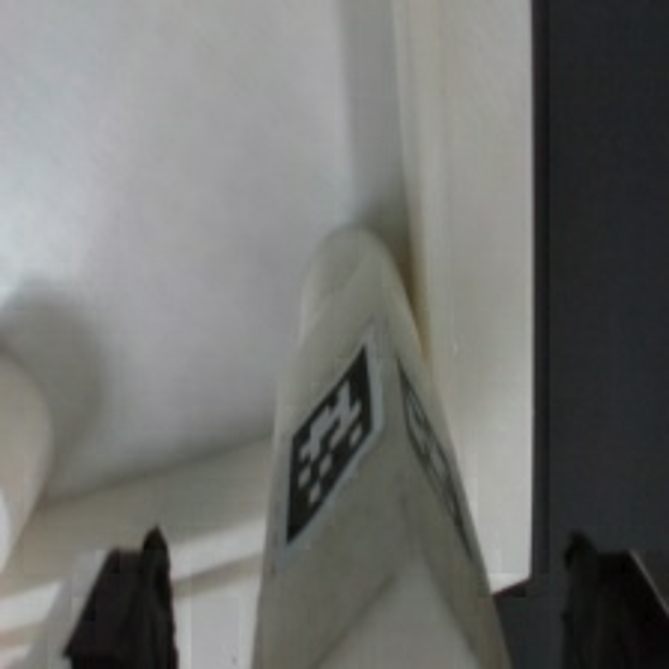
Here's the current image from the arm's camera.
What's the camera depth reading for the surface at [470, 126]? about 110 millimetres
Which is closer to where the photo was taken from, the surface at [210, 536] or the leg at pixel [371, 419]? the leg at pixel [371, 419]
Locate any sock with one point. I can't spot any sock.
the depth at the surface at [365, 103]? about 132 millimetres
